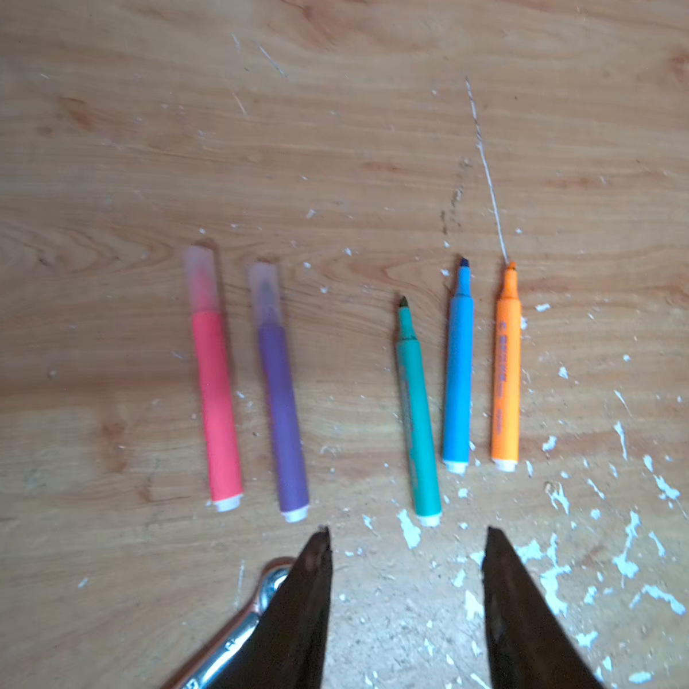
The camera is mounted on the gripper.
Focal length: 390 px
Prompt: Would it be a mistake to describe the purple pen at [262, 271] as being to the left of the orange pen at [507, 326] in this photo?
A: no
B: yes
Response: A

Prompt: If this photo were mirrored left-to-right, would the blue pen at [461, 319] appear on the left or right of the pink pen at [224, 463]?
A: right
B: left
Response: B

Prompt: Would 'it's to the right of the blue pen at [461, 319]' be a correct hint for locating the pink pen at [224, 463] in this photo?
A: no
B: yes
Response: A

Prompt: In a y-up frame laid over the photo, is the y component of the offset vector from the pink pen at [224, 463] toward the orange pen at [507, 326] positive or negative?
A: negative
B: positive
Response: B

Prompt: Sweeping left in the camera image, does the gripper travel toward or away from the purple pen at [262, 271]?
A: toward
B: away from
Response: A

